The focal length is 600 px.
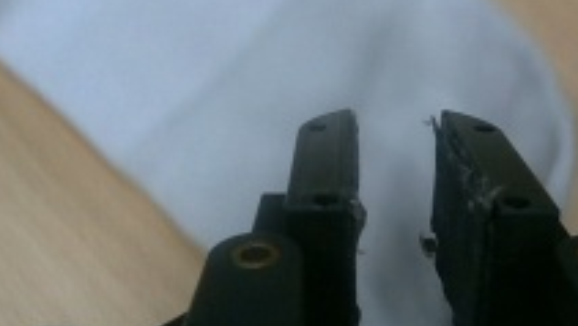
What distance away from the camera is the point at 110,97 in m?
0.144

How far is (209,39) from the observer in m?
0.146

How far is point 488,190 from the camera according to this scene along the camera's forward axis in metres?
0.078

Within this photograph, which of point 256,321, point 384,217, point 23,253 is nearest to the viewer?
point 256,321

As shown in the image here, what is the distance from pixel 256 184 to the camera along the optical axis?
0.134m

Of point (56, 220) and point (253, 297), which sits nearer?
point (253, 297)

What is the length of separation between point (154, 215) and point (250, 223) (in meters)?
0.022

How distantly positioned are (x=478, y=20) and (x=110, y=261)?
0.332ft

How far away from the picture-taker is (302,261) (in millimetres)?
72

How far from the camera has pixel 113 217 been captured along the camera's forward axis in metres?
0.136

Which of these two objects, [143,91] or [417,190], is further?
[143,91]

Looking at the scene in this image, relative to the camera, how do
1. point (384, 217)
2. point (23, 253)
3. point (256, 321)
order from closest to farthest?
point (256, 321) → point (384, 217) → point (23, 253)

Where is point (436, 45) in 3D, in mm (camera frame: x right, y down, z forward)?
(34, -27, 133)

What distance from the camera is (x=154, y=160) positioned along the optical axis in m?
0.138

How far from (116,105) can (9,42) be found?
3.4 cm

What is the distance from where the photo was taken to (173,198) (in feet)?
0.443

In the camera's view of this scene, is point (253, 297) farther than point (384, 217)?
No

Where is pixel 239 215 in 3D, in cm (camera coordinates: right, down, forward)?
(-1.1, 1.1, 13.2)

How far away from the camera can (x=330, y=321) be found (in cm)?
7.9

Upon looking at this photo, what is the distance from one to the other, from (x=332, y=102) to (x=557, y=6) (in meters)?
0.062

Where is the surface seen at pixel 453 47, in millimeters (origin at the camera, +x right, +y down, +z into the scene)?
(37, -26, 131)

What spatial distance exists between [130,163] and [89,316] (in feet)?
0.112
